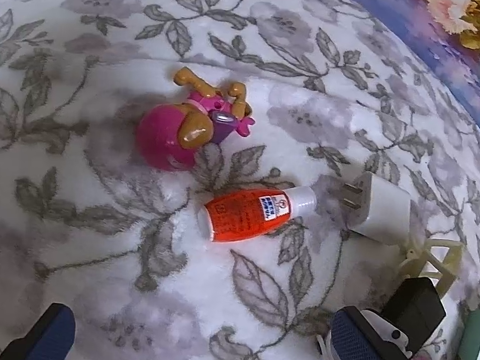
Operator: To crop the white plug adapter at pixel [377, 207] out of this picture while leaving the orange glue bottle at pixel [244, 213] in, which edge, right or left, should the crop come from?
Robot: Right
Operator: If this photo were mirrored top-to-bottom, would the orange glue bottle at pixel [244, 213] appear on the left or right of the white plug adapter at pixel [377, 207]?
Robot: Left
